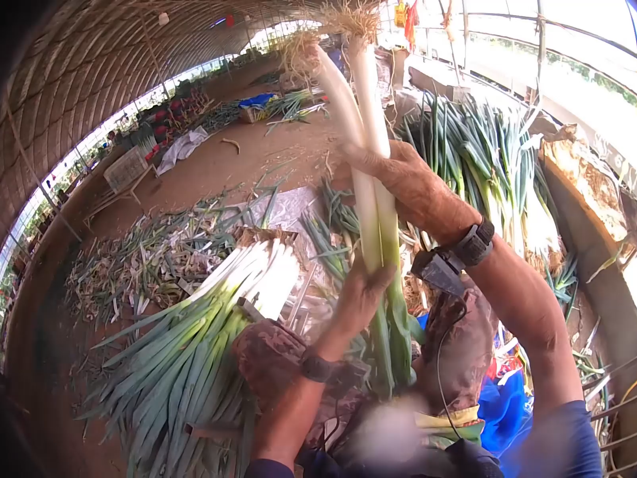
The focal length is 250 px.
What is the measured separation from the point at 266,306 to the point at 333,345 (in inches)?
18.64

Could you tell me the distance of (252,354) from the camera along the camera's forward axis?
0.440 meters

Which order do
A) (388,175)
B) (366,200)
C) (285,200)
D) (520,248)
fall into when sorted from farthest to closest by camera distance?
(285,200)
(520,248)
(366,200)
(388,175)

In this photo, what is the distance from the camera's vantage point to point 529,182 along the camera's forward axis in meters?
0.763

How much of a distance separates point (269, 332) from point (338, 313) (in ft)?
0.679

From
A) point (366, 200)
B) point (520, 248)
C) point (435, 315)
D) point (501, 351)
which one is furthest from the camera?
point (520, 248)

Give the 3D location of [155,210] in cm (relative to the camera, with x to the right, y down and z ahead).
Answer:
(-168.7, -29.1, 210.5)

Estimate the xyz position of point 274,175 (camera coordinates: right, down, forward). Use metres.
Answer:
(-0.354, -0.502, 1.892)

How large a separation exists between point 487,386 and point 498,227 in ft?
1.973

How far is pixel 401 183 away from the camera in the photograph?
0.232 m

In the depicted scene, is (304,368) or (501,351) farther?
(501,351)

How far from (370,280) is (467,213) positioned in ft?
0.548

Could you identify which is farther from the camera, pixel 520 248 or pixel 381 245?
pixel 520 248

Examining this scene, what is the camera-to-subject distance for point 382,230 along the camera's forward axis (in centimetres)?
30.6

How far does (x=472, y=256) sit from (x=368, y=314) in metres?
0.161

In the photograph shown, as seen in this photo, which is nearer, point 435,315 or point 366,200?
point 366,200

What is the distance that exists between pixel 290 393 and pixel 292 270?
23.19 inches

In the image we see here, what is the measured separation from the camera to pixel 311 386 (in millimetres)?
308

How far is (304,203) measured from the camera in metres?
1.607

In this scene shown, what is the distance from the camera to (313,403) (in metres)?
0.309

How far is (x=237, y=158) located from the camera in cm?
235.0

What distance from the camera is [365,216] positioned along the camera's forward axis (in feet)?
1.001

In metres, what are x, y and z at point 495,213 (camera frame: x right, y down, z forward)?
(0.691, -0.105, 0.777)
